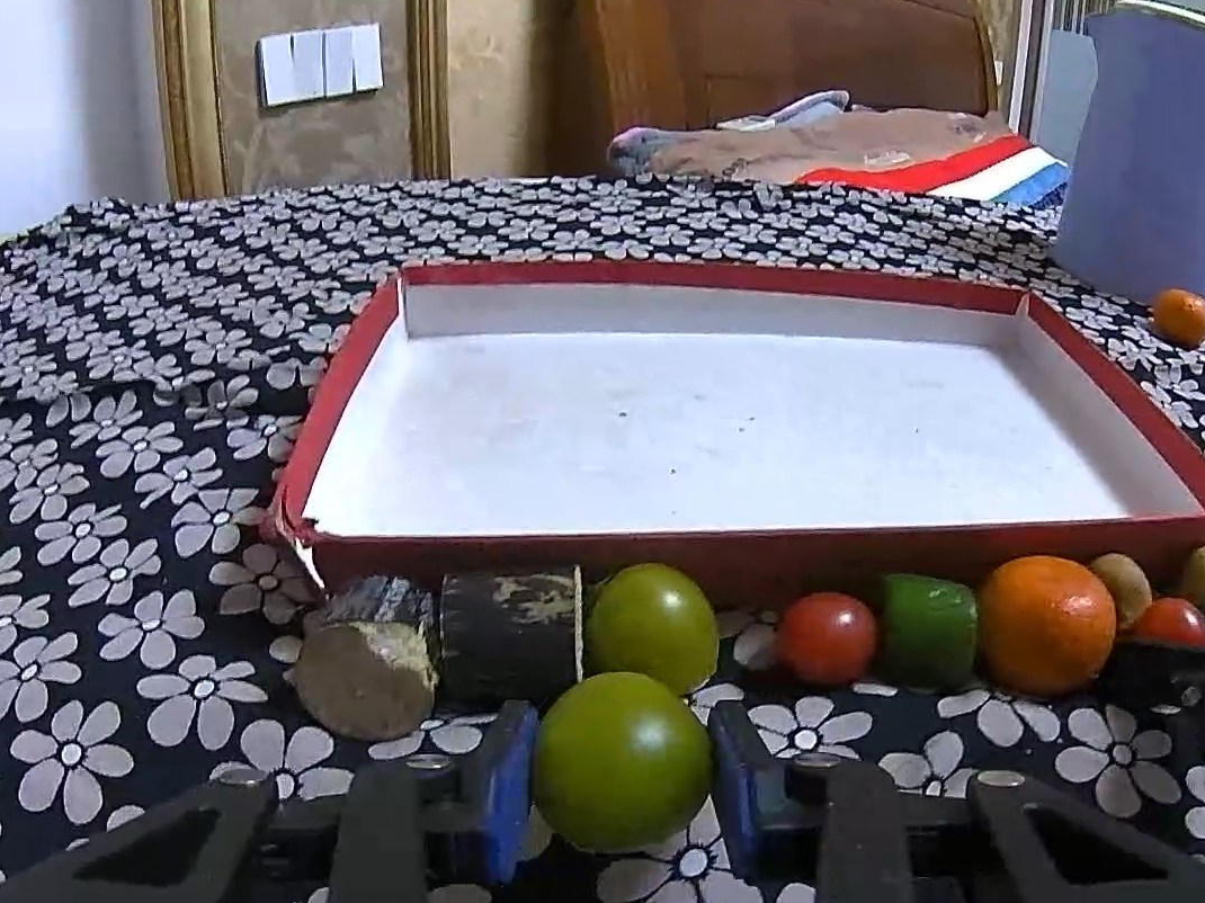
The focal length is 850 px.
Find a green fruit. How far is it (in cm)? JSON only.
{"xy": [619, 748], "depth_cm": 13.4}
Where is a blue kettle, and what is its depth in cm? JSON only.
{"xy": [1165, 159], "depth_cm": 48.3}
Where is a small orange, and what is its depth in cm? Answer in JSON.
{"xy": [1045, 611], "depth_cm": 20.9}
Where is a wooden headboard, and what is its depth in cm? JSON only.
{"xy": [688, 21], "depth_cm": 129.0}
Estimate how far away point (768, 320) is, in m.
0.393
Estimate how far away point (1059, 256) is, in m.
0.587
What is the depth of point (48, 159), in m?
0.783
